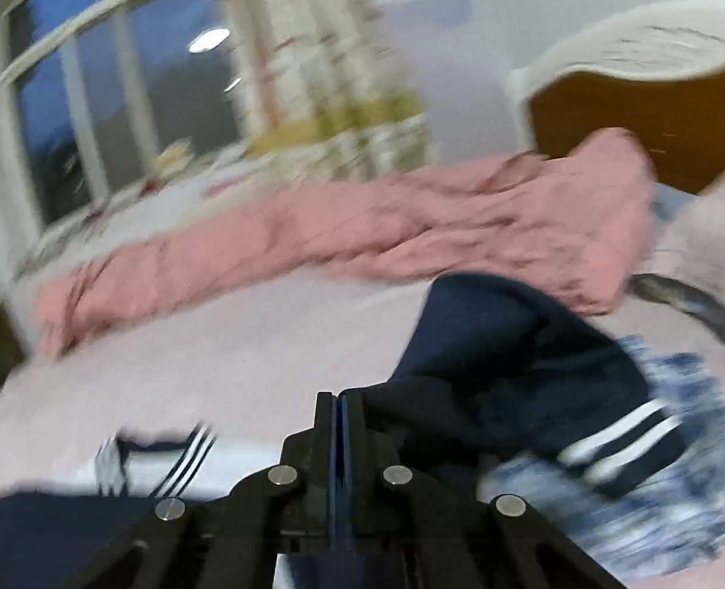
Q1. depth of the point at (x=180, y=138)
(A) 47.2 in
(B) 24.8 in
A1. A

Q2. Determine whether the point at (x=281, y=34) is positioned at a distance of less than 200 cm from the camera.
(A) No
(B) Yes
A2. B

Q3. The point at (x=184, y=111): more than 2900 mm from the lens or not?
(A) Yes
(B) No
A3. B

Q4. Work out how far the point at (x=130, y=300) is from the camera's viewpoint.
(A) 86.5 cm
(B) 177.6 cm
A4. A

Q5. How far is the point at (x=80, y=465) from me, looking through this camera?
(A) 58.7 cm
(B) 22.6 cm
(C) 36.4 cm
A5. C

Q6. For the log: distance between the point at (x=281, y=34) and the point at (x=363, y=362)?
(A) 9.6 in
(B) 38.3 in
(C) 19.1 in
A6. B

